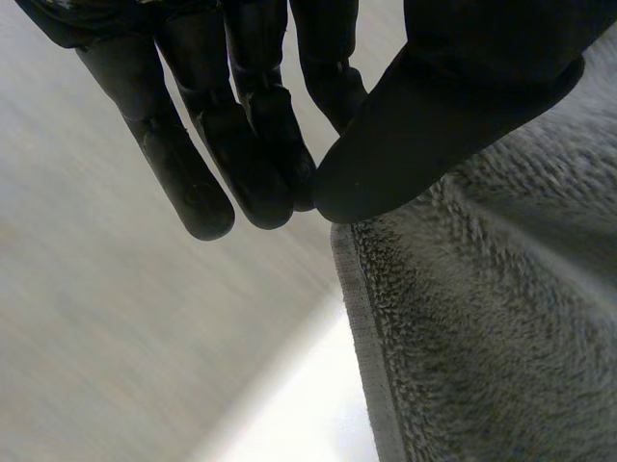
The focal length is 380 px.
Can you tell me which is farther away, the spot at [321, 328] or the spot at [164, 400]? Tell me briefly.
Answer:
The spot at [321, 328] is farther.
For this image, determine the depth of the spot at [256, 325]. Tell me briefly.
Answer:
55.9 centimeters, roughly.
From where the camera stands, is the spot at [285, 423] or the spot at [12, 286] closer? Tell me briefly.
Answer:
Going with the spot at [12, 286].
camera to the spot at [262, 319] distance pls
Tell me briefly.
Answer:
56.3 centimeters or so.
Tell me the distance between the spot at [321, 328] and the spot at [224, 265]. Tell me briefly.
Answer:
Estimated: 18.1 centimeters.
